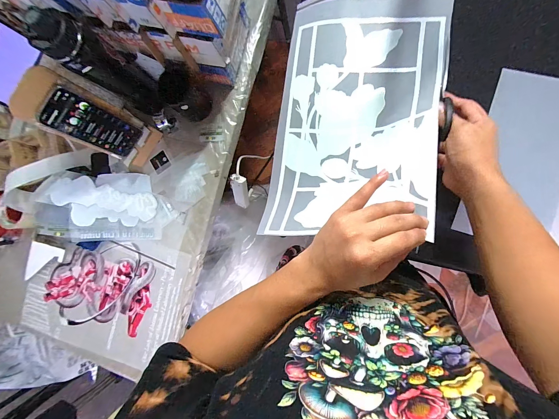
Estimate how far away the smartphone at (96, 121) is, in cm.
50.6
